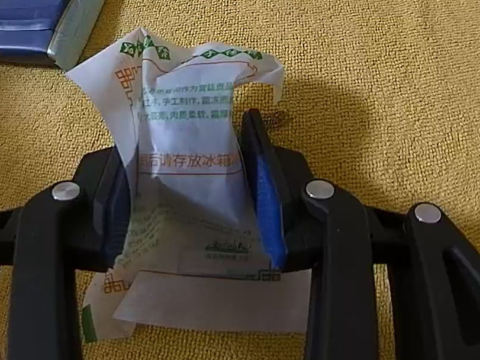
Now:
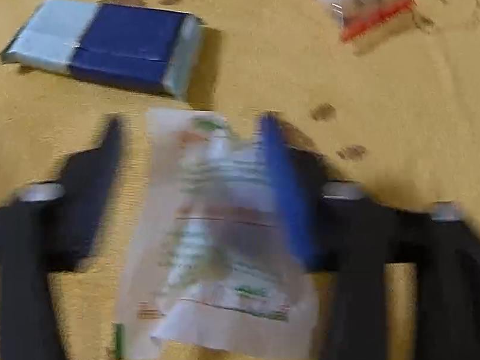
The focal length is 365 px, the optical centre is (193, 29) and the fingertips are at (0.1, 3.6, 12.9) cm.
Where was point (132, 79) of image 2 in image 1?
[22, 53]
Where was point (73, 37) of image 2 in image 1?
out of view
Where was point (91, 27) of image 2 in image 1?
out of view
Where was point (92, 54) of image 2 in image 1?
out of view
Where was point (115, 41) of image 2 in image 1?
[11, 16]
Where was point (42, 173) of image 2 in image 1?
out of view
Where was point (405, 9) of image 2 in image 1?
out of view
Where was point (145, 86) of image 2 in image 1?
[34, 58]
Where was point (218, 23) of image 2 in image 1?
out of view
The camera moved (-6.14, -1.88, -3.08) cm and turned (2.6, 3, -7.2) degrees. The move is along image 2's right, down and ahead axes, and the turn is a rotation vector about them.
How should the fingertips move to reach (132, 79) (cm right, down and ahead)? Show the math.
Match in image 1: (22, 53)
Lens distortion: too large to triangulate
Estimated depth ≈ 19.0 cm
Right of the camera = (x − centre x) × depth / focal length = (132 − 193) × 19.0 / 365 = -3.2 cm
Down from the camera = (y − centre y) × depth / focal length = (79 − 29) × 19.0 / 365 = 2.6 cm
From the fingertips = (right, down, depth) − fingertips = (-3.2, 2.6, 19.0) − (0.1, 3.6, 12.9) = (-3.3, -1.0, 6.1) cm
Between the fingers? no
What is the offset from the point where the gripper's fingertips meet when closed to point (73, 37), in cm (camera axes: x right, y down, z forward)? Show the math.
Match in image 1: out of view, so can't triangulate
Estimated depth ≈ 21.2 cm
Right of the camera ≈ -7.3 cm
Down from the camera ≈ 0.5 cm
From the fingertips = (right, down, depth) − fingertips = (-7.3, 0.5, 21.2) − (0.1, 3.6, 12.9) = (-7.4, -3.1, 8.3) cm
Between the fingers? no
